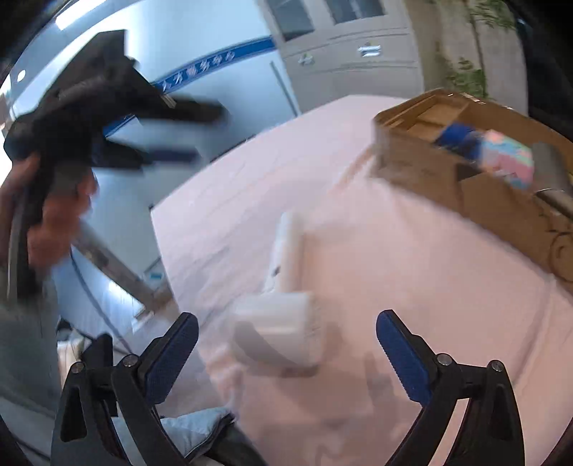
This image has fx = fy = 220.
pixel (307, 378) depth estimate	5.8 inches.
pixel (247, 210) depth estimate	12.1 inches.
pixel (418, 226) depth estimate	7.7 inches.
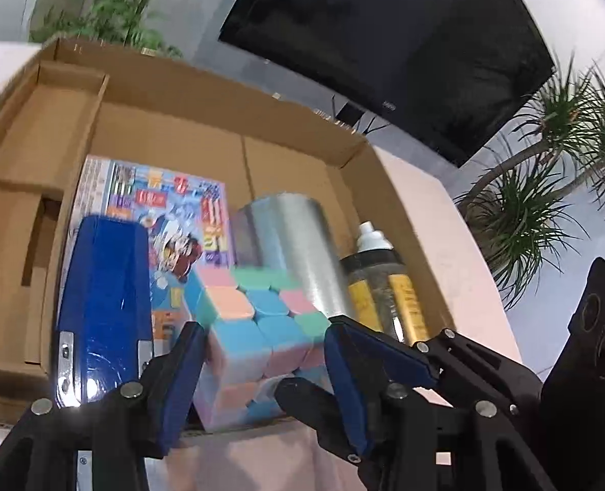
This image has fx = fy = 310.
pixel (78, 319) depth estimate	4.7 inches.
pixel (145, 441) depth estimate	2.4 inches.
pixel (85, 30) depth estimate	16.9 inches.
